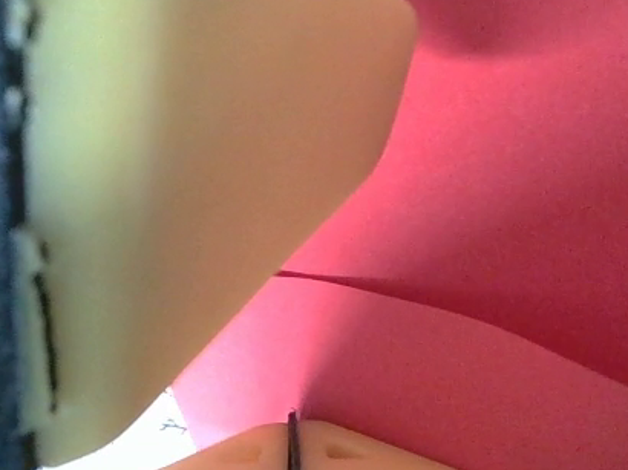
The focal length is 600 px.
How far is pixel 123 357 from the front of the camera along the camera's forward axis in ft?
0.101

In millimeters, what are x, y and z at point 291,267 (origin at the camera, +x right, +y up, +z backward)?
(-3, -5, -88)

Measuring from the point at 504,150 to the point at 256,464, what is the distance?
0.158 ft

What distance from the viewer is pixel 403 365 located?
0.081m

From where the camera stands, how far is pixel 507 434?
2.92 inches

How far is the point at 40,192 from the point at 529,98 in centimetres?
5.3

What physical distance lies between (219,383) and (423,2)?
0.069 metres

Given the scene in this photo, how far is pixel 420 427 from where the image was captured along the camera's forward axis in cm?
8.1

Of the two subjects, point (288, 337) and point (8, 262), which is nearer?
point (8, 262)

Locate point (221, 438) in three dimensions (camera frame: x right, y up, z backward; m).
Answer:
(-0.017, -0.036, -0.106)

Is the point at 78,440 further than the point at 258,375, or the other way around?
the point at 258,375

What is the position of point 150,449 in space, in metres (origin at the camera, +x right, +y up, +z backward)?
(-0.034, -0.044, -0.122)

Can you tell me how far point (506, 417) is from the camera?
74mm

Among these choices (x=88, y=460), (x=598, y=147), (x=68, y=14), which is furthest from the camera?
(x=88, y=460)

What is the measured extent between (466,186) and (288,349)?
0.127ft

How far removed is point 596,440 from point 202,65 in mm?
63

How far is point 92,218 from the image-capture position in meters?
0.026

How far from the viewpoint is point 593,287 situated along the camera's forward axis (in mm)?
64

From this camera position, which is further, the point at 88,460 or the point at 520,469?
the point at 88,460

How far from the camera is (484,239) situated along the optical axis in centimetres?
7.0

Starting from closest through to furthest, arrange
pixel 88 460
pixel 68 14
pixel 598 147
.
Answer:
pixel 68 14, pixel 598 147, pixel 88 460

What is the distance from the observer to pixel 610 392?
0.217ft

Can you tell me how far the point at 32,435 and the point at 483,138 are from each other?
54 mm
